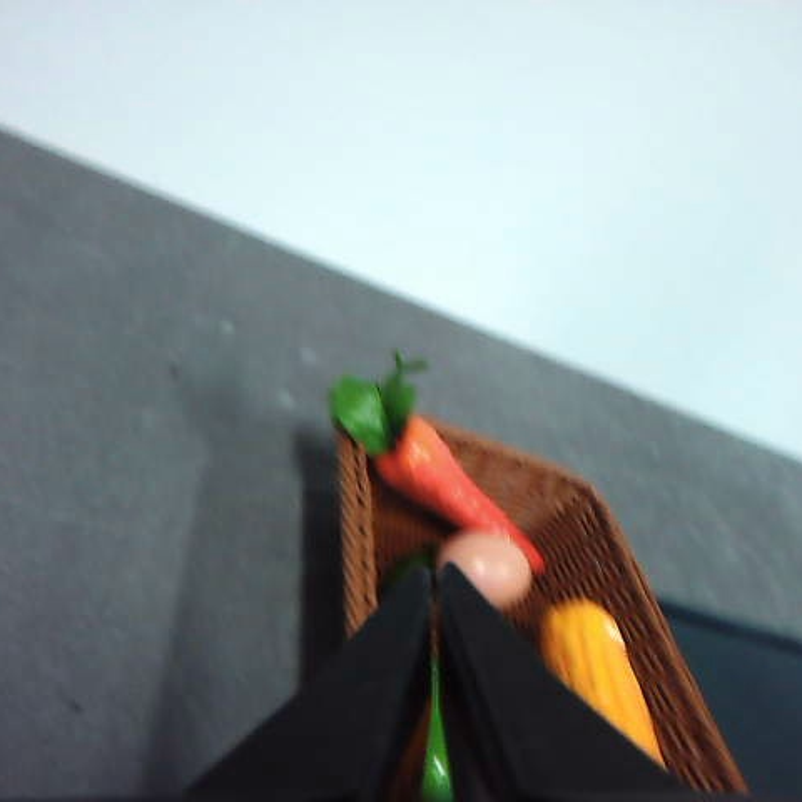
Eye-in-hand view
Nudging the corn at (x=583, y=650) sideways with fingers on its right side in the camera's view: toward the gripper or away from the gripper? Toward the gripper.
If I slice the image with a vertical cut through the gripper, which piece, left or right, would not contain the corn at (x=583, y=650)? Left.
